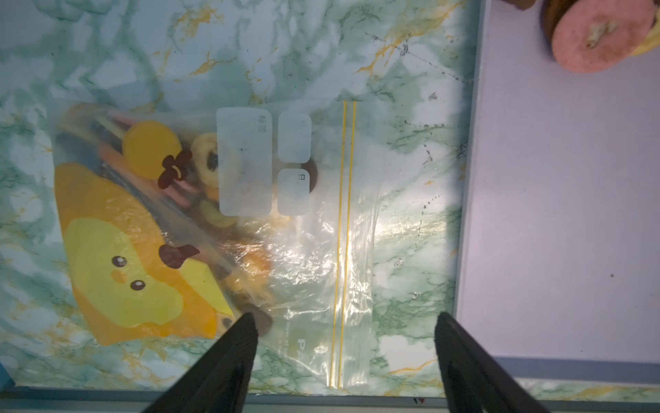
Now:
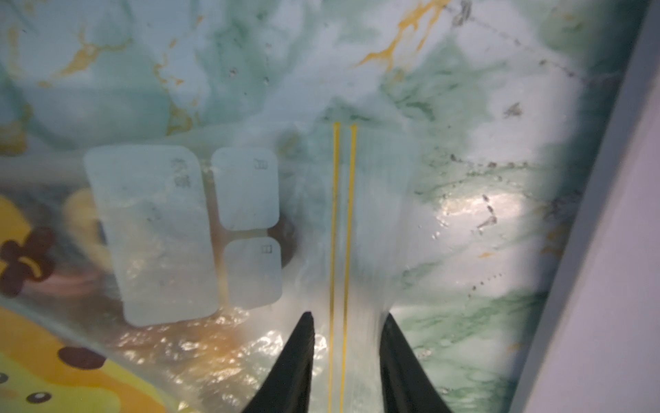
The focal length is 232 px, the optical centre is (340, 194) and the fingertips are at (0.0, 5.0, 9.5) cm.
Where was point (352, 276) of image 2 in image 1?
[351, 201]
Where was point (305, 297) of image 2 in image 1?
[322, 214]
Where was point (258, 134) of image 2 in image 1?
[302, 106]
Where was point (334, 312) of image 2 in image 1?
[340, 228]
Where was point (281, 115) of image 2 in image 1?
[314, 98]
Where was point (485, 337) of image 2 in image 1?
[435, 245]
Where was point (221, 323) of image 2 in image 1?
[269, 227]
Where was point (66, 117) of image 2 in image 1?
[185, 99]
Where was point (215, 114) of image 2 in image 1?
[277, 97]
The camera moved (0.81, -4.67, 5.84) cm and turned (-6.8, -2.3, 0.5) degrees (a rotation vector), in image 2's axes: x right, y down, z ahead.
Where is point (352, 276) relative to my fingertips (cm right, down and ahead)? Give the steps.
Match in image 1: (351, 201)
Lens distortion: small
Corrected for the turn = (351, 201) rotated by (6.8, 2.3, -0.5) degrees = (360, 173)
Parallax in y = 173 - 276 = -103 px
Pixels from centre = 173 - 194 = -21 px
Depth = (focal length * move down - pixels from centre * move ahead) / parallax = (232 * (-4.67) - (-21) * 5.84) / (-103) = (-1083.44 - (-122.64)) / (-103) = -960.8 / (-103) = 9.3 cm
Right of the camera ~ 0.5 cm
Down from the camera ~ 3.1 cm
Offset = (right, down, depth) - fingertips = (0.5, 3.1, 9.3) - (0.0, 5.0, 9.5) = (0.5, -1.9, -0.2) cm
Between the fingers? no
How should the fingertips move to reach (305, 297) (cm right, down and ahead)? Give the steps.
Match in image 1: (322, 214)
Lens distortion: small
Corrected for the turn = (322, 214) rotated by (6.8, 2.3, -0.5) degrees = (331, 187)
Parallax in y = 187 - 297 = -110 px
Pixels from centre = 187 - 194 = -7 px
Depth = (focal length * move down - pixels from centre * move ahead) / parallax = (232 * (-4.67) - (-7) * 5.84) / (-110) = (-1083.44 - (-40.88)) / (-110) = -1042.56 / (-110) = 9.5 cm
Right of the camera ~ -1.4 cm
Down from the camera ~ 3.9 cm
Offset = (right, down, depth) - fingertips = (-1.4, 3.9, 9.5) - (0.0, 5.0, 9.5) = (-1.4, -1.1, 0.0) cm
Between the fingers? maybe
